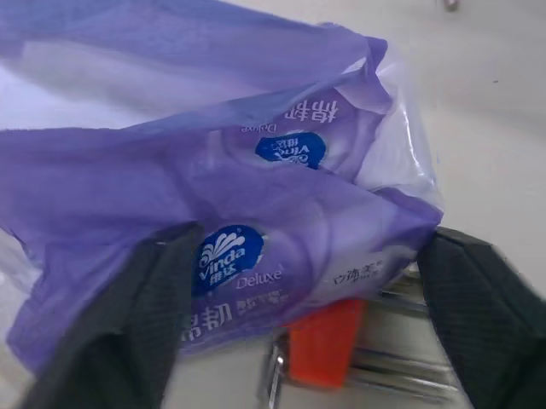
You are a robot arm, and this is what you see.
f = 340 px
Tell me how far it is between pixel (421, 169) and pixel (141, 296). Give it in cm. 9.9cm
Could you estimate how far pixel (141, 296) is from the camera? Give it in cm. 6.1cm
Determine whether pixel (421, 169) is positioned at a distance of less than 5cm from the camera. no
